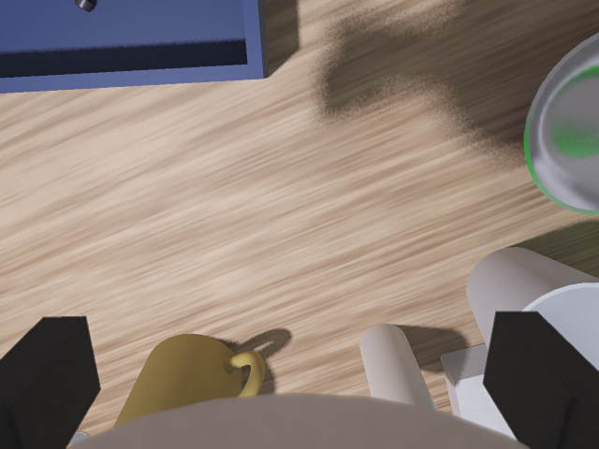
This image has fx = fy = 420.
The nearer to the camera, of the coin at pixel (79, 437) and the mug at pixel (190, 376), is the mug.
Point (521, 142) lies at roughly 29.1 cm from the camera.
As for point (70, 238) and point (241, 38), the farther away is point (70, 238).
